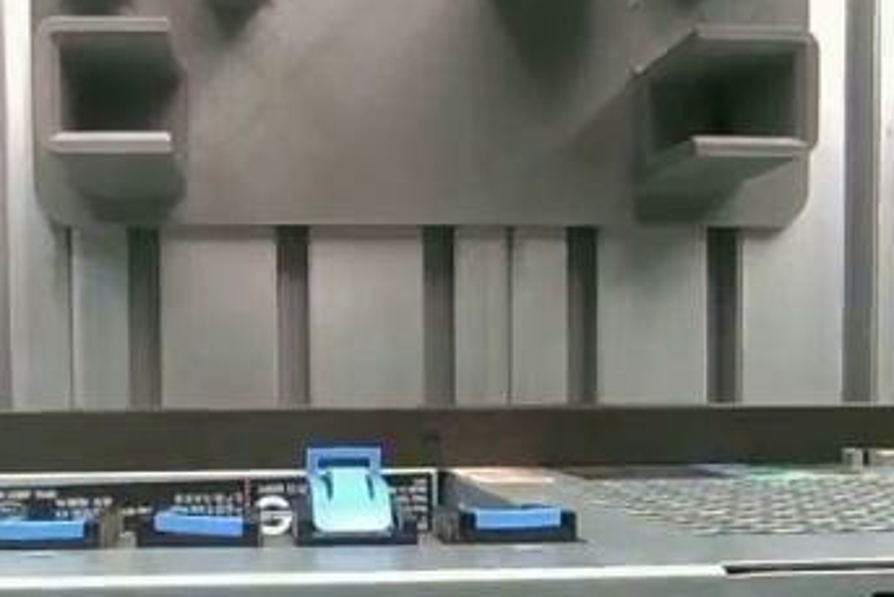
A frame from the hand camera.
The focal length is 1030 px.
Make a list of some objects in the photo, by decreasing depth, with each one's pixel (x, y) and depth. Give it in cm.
blue latch: [350, 494]; 14.3 cm
blue latch: [517, 520]; 13.3 cm
blue latch: [165, 522]; 13.0 cm

